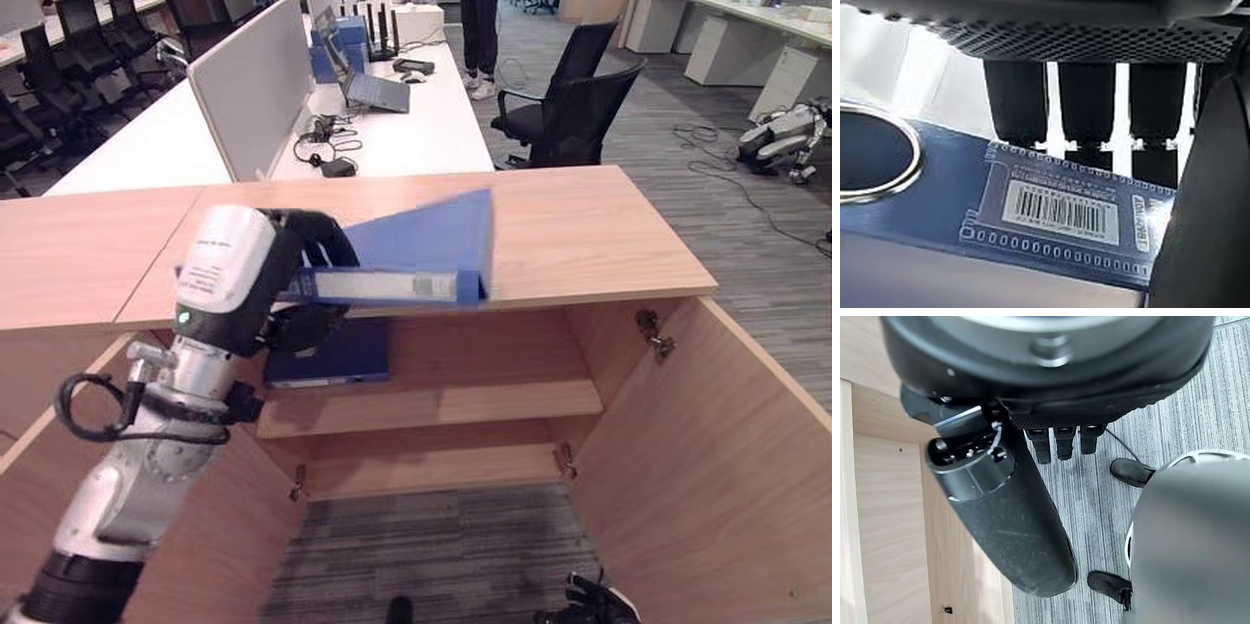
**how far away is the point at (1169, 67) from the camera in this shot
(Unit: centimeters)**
11.7 cm

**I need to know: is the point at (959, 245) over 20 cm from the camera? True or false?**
false

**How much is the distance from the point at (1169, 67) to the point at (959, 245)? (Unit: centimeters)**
6.7 cm

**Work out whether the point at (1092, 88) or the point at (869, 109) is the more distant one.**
the point at (1092, 88)

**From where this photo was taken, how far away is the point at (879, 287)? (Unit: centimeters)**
11.4 cm

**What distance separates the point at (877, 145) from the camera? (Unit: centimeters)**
10.6 cm

